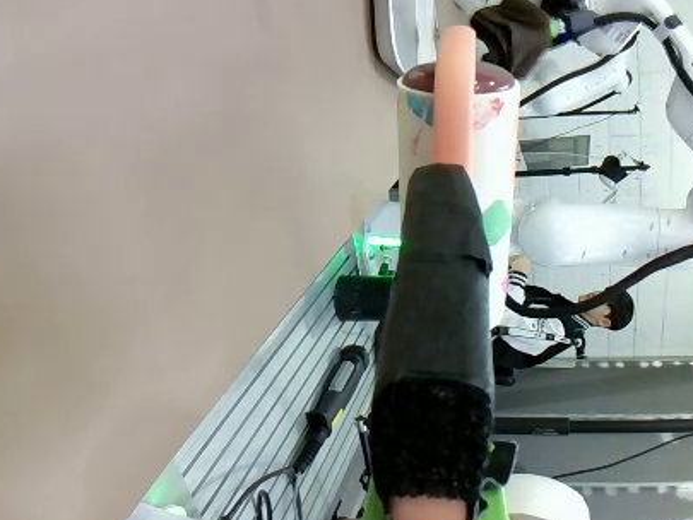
Camera-to-point (113, 500) range, in centimetres? Tell me briefly.
Estimated at 30.9cm.
Estimate depth: point (213, 351). I need it in centimetres. Tell me briefly.
41.7cm.
how far apart point (356, 283) and point (262, 0)
I need it in centimetres. Tell me briefly.
61.6cm
What's the camera's distance to point (680, 372), in centimetres? Tell me briefly.
Close to 420.0cm.
Any idea how far point (680, 372) is from point (113, 500), in centimetres? Tell me briefly.
476.8cm or so.
